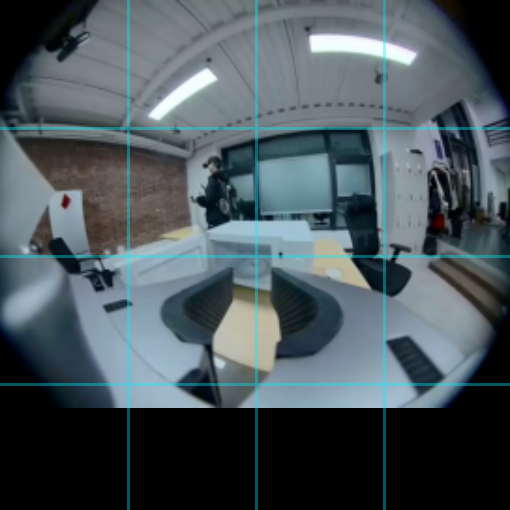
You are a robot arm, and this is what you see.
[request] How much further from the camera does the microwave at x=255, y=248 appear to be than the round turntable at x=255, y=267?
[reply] about 0.12m
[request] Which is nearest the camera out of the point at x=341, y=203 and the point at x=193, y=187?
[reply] the point at x=341, y=203
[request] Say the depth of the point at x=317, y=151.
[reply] about 2.41m
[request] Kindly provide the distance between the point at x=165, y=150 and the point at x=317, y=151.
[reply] about 3.52m
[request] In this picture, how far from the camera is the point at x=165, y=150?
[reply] about 2.28m
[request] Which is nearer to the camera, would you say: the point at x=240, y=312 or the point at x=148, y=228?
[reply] the point at x=240, y=312
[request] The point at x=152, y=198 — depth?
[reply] about 2.30m
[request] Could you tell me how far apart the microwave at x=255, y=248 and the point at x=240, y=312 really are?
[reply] about 0.39m
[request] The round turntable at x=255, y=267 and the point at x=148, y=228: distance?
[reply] about 2.85m
